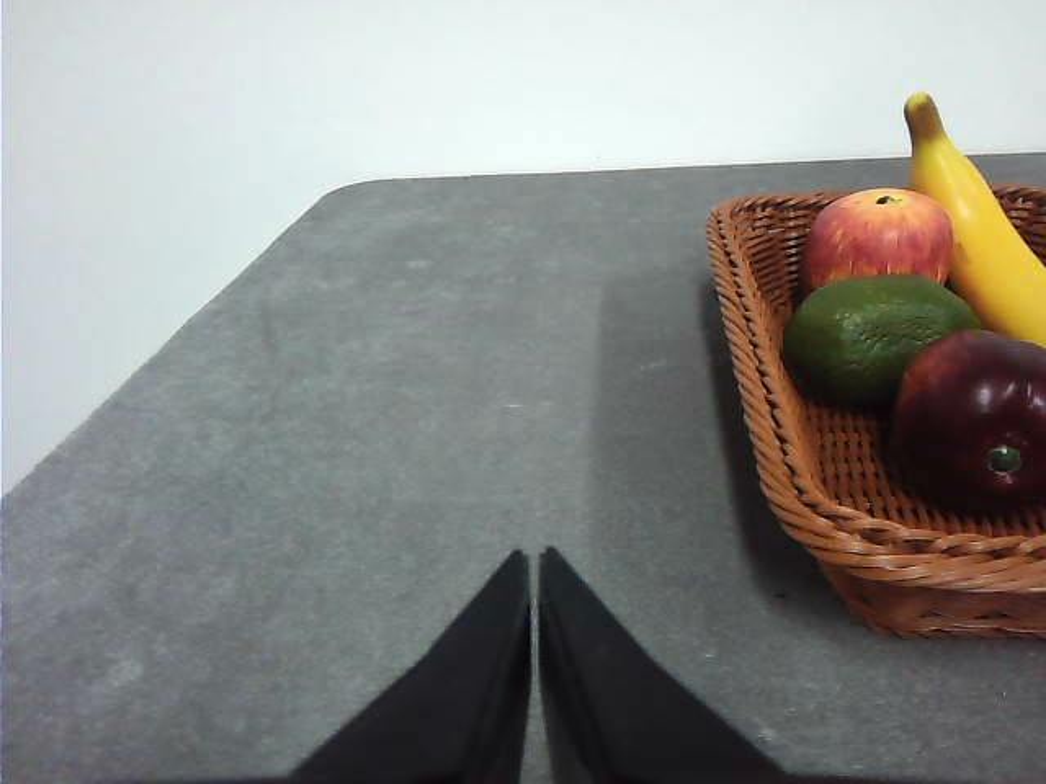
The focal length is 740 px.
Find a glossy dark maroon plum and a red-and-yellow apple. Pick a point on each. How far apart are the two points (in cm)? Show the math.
Glossy dark maroon plum: pixel (973, 417), depth: about 25.3 cm
Red-and-yellow apple: pixel (878, 237), depth: about 34.6 cm
Offset across the image: about 8.1 cm
Depth offset = 34.6 - 25.3 = 9.3 cm
Distance = sqrt(offset across the image^2 + depth offset^2) = sqrt(8.1^2 + 9.3^2) = 12.3 cm
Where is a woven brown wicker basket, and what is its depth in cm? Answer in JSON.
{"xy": [818, 492], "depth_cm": 21.8}
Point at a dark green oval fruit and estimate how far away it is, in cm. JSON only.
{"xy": [870, 332], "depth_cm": 30.7}
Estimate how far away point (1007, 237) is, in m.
0.350
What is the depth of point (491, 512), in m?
0.311
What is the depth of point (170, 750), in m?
0.230
